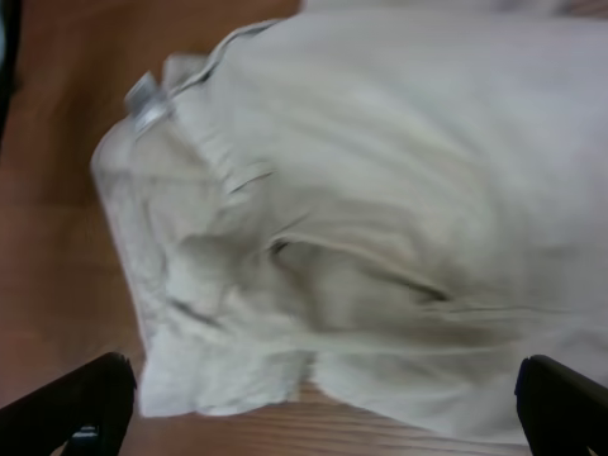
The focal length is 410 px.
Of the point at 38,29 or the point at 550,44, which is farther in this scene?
the point at 38,29

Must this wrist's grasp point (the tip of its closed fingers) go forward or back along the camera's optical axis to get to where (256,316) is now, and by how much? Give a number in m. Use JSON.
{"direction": "forward", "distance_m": 0.167}

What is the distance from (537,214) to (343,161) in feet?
0.491

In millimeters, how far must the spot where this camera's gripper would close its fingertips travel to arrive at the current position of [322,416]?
298

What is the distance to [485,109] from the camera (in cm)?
28.5

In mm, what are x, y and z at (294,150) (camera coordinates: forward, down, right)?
(358, -68, -8)

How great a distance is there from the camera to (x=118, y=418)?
0.092m

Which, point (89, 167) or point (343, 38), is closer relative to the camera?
point (343, 38)

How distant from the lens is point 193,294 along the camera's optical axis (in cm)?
26.5

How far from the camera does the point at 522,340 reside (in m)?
0.283

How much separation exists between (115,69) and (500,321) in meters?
0.450

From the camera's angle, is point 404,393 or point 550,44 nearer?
point 550,44

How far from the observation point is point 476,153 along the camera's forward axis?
290 mm

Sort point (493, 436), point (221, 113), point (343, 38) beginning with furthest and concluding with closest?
point (221, 113) → point (343, 38) → point (493, 436)

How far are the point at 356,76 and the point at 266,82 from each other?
8.5 cm

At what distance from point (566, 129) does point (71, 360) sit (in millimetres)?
571

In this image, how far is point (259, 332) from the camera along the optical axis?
0.263 meters

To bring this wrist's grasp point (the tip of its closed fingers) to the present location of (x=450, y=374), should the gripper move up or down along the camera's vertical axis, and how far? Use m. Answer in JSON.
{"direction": "down", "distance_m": 0.077}

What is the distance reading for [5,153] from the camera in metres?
0.550

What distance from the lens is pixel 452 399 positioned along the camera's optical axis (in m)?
0.308

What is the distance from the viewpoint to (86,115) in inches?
18.75

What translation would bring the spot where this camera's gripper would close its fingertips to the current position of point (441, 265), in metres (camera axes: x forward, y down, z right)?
(0.211, -0.006, 0.100)

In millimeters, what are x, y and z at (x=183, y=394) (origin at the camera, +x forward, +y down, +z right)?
(288, 115, -83)

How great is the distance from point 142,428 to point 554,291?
0.440 metres

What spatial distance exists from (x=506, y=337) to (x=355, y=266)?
12.1 centimetres

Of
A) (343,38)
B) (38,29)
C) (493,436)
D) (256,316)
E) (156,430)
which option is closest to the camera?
(256,316)

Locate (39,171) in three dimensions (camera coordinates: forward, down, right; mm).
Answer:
(521, -70, -326)
